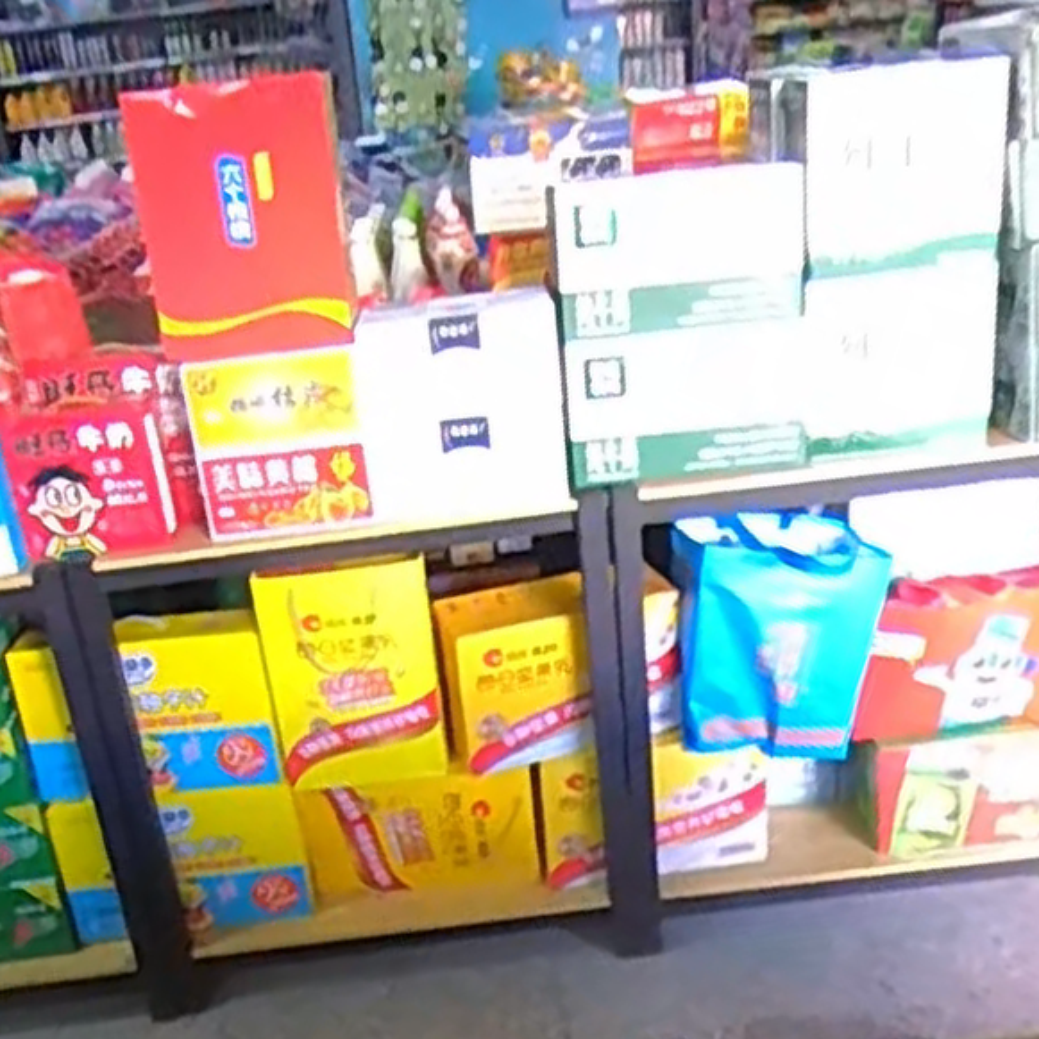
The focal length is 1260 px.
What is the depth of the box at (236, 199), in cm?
170.6
